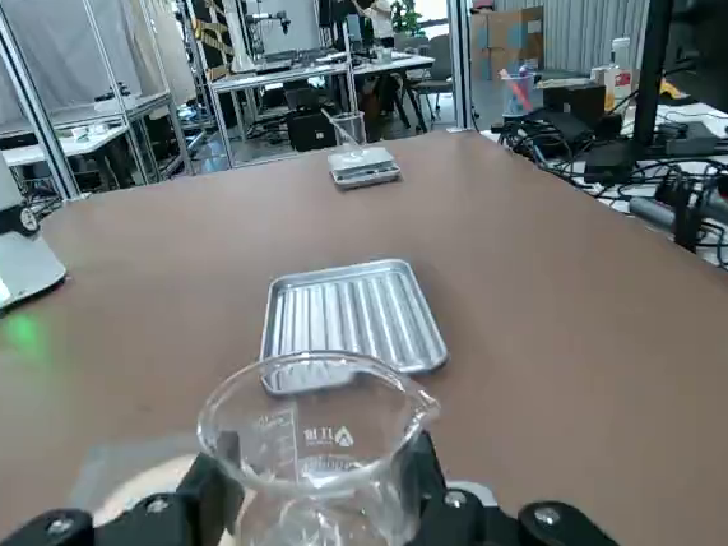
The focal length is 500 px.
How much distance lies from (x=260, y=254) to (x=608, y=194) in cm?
62.0

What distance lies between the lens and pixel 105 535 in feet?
0.334

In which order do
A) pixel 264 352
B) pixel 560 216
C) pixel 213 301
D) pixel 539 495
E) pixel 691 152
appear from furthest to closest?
1. pixel 691 152
2. pixel 560 216
3. pixel 213 301
4. pixel 264 352
5. pixel 539 495

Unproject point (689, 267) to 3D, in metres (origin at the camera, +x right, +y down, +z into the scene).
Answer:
(0.403, -0.007, 0.618)

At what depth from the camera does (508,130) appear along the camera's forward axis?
4.096ft

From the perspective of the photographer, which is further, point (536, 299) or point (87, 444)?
point (536, 299)

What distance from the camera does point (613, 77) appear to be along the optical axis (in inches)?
49.86

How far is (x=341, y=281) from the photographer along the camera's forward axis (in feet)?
2.249

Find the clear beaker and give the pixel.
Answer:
(310, 440)

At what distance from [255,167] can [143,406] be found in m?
0.981

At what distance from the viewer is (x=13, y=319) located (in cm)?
73.5

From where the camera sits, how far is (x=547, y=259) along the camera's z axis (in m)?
0.683

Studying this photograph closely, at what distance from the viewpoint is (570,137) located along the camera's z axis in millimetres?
1095

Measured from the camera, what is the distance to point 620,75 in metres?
1.269

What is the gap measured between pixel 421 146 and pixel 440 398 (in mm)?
996

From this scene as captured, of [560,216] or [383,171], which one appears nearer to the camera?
[560,216]

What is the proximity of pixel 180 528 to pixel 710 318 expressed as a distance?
586mm

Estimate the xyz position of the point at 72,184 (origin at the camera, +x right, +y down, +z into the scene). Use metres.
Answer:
(-0.830, -0.252, 1.372)
